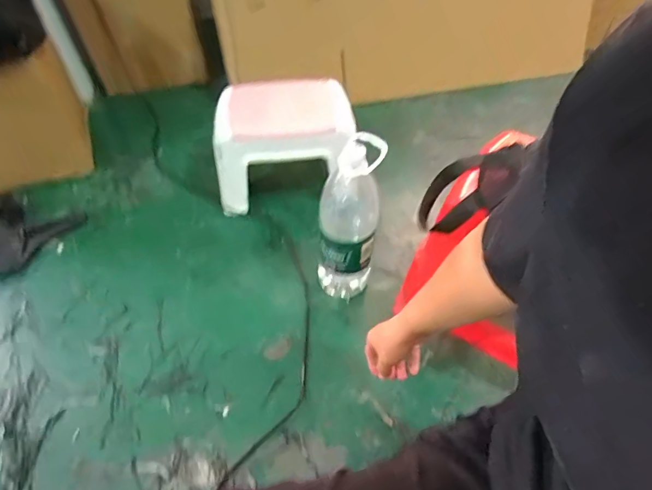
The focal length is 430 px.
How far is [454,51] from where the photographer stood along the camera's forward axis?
1463mm

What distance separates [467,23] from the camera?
4.535 ft

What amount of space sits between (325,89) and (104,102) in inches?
29.71

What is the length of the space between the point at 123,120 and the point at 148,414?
1.083 m

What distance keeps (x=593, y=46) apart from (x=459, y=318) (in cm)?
132.6

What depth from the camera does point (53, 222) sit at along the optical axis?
959 mm

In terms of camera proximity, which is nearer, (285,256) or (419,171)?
(285,256)

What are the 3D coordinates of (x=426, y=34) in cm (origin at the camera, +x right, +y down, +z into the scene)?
(32.6, -67.9, 137.8)

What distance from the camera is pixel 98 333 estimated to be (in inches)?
30.98

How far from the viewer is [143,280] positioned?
85.3 centimetres

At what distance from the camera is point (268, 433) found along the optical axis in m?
0.670

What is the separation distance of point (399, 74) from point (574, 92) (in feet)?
4.276

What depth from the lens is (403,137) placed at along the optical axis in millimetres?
1172

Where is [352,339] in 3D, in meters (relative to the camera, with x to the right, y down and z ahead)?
(0.048, 0.170, 0.768)

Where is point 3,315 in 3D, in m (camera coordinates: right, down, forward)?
(-0.611, 0.133, 0.805)

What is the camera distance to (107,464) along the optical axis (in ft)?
2.159

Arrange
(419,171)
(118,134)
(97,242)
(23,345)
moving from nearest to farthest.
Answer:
(23,345), (97,242), (419,171), (118,134)

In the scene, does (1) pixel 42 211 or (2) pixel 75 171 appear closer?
(1) pixel 42 211

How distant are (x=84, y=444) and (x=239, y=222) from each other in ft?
1.627

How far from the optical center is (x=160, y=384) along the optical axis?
0.731 m

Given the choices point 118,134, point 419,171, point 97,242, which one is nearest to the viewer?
point 97,242

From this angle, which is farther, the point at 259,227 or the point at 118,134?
the point at 118,134

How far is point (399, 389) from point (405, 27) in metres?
1.080
